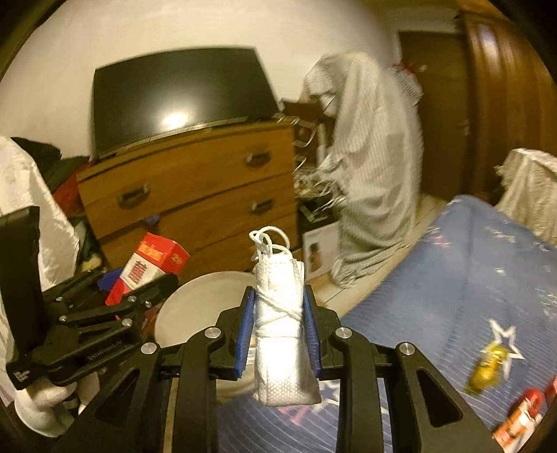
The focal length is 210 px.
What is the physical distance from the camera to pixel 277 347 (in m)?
0.092

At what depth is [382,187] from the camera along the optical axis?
112.1 cm

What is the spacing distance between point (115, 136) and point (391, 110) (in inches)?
60.19

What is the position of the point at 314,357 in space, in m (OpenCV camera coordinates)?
(0.014, 0.045, 0.072)

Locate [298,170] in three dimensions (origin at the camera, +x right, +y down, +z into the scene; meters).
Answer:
(0.112, -0.374, 1.123)

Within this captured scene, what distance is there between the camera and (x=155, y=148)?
0.495m

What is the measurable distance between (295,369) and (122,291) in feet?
0.513

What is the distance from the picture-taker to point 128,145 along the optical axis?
57.8 cm

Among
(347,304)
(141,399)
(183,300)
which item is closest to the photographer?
(141,399)

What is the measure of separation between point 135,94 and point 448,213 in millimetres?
1328

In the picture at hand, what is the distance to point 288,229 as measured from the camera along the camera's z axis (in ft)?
3.046

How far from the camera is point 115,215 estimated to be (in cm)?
49.0

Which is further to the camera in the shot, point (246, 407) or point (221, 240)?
point (221, 240)

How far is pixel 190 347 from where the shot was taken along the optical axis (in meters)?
0.067

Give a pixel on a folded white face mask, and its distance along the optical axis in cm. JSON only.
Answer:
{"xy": [278, 327], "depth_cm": 9.8}

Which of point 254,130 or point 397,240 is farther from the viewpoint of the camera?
point 397,240

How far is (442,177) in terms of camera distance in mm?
1804

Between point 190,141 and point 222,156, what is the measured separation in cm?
11.8
